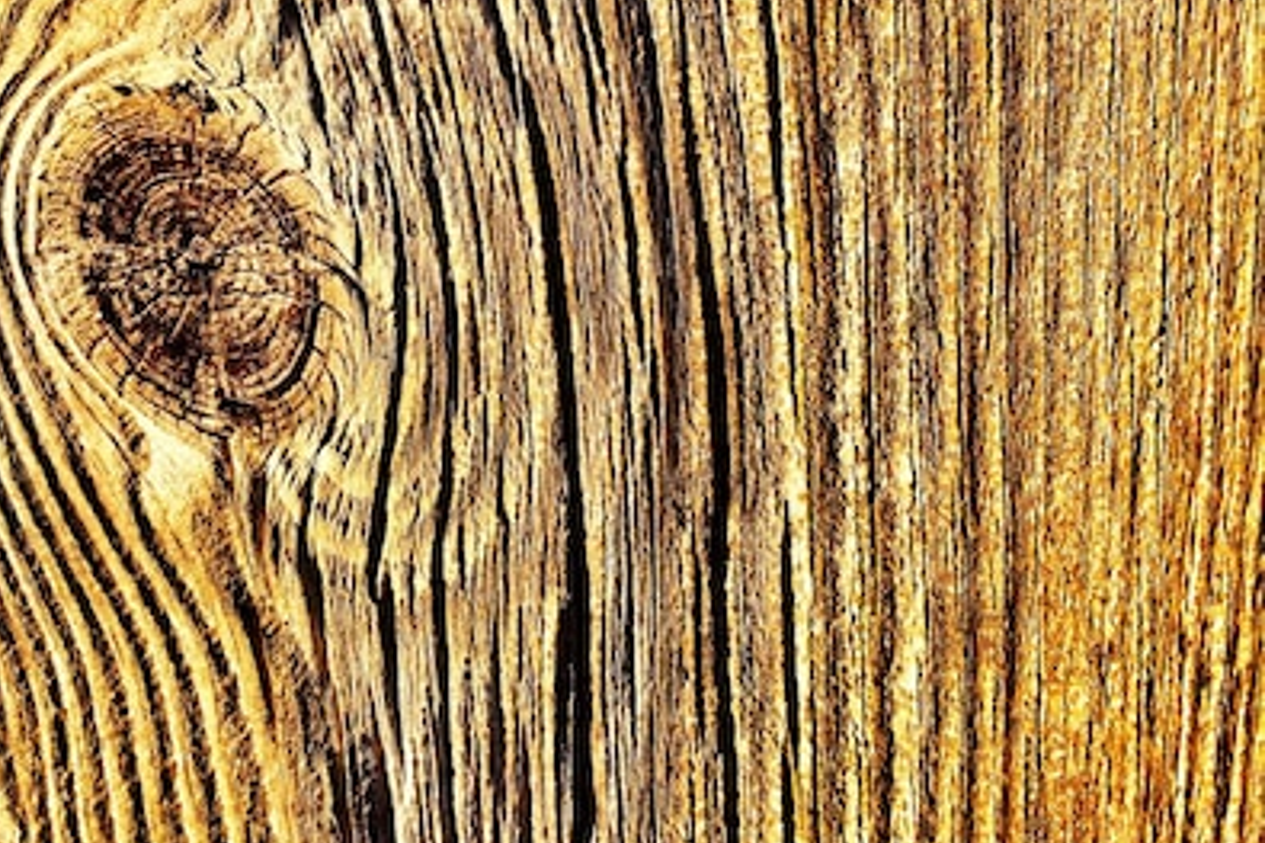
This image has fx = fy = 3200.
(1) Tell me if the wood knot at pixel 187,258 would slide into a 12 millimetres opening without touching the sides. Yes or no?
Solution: No.
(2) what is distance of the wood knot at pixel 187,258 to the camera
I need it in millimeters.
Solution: 343 millimetres.
